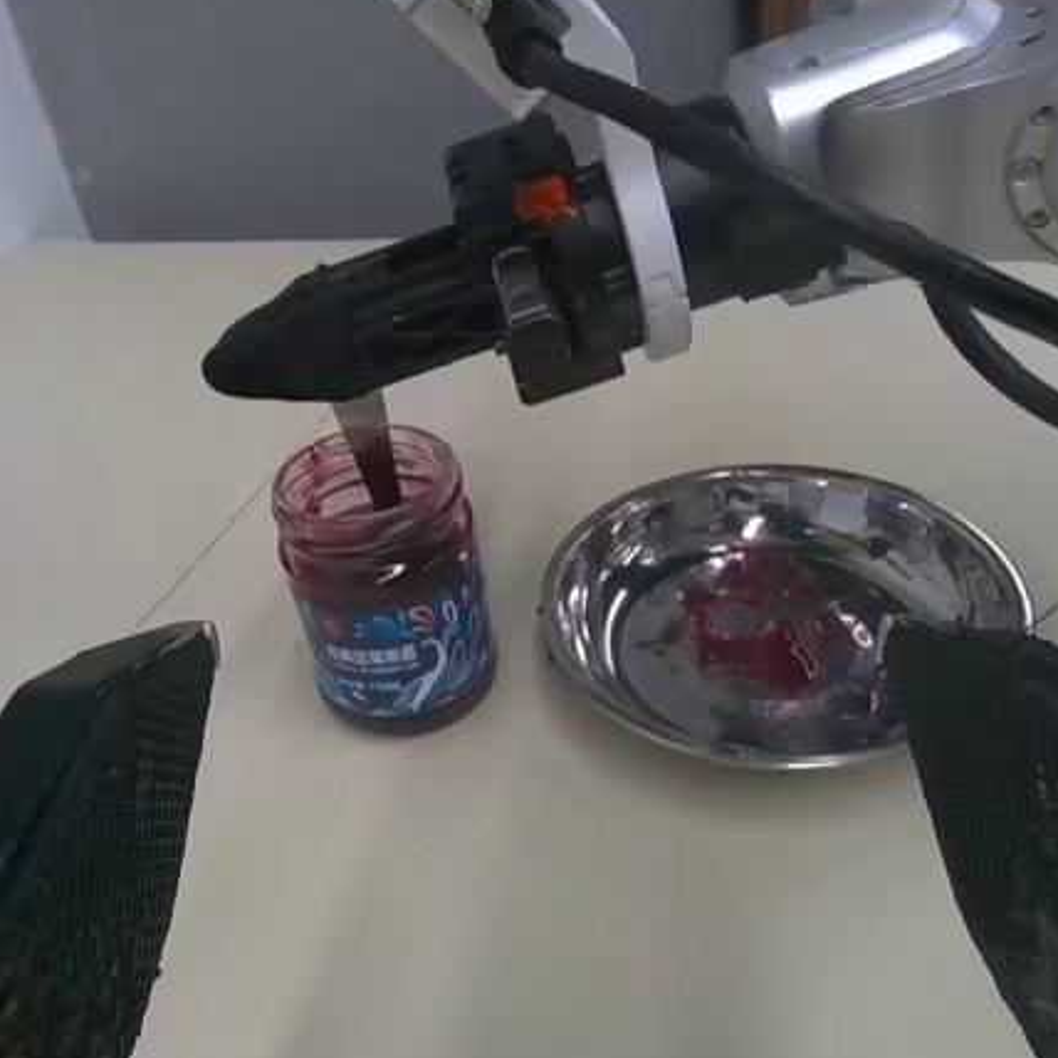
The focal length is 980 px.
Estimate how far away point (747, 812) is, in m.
0.259
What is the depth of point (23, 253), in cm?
78.3
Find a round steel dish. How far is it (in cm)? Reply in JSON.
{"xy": [782, 611], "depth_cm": 31.4}
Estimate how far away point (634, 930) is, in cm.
23.5
